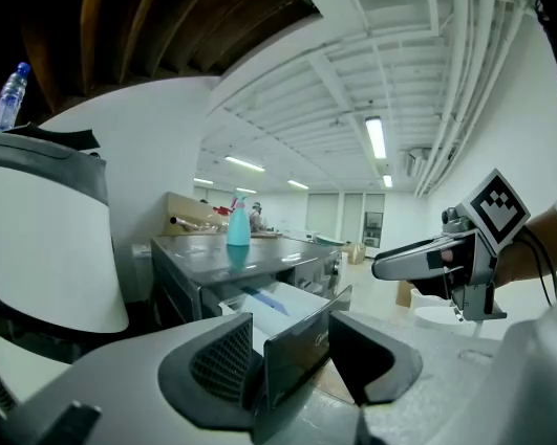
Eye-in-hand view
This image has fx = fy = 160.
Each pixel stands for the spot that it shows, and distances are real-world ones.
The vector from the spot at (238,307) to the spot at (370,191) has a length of 18.7 feet.
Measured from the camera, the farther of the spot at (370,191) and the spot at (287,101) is the spot at (370,191).
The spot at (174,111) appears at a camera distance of 4.1 feet.
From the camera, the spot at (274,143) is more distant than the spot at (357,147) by 1.6 feet.
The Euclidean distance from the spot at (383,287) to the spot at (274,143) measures 12.7 feet.
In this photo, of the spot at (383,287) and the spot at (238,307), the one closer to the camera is the spot at (238,307).
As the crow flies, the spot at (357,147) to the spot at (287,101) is 5.6 feet.
